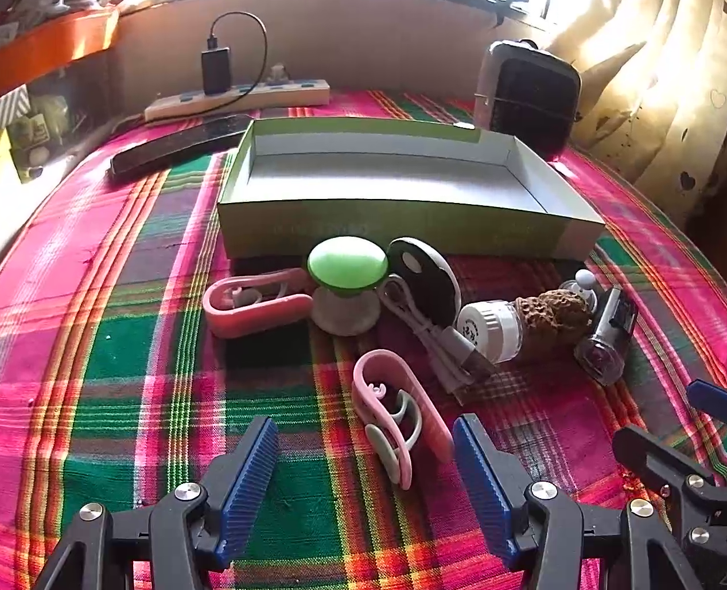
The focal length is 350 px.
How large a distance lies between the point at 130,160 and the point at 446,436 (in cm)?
34.4

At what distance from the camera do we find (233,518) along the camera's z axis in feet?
0.214

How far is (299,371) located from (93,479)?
101 mm

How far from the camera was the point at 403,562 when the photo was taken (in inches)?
3.56

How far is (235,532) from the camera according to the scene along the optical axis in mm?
65

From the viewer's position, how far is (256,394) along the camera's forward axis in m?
0.132

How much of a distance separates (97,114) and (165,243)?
484 mm

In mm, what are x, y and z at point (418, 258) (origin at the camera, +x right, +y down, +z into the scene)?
(21, -14, 136)

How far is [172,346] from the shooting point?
144mm

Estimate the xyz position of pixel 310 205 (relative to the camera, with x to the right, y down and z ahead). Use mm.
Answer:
(-26, -44, 169)

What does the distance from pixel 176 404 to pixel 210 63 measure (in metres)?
0.449

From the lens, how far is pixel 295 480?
0.109 m

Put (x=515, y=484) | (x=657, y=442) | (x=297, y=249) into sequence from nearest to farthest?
(x=515, y=484) → (x=657, y=442) → (x=297, y=249)

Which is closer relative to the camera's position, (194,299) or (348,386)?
(348,386)

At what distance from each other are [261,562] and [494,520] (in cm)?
7.5

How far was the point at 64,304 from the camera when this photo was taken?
154mm

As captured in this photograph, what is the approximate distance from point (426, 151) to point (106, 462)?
1.059 feet

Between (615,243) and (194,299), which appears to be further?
(615,243)

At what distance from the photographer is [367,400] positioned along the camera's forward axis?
0.377ft

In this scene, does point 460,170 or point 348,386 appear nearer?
point 348,386

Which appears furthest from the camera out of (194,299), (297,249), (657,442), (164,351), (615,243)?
(615,243)

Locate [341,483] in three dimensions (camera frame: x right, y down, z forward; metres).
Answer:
(-0.008, 0.065, 0.110)

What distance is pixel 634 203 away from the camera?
352 mm
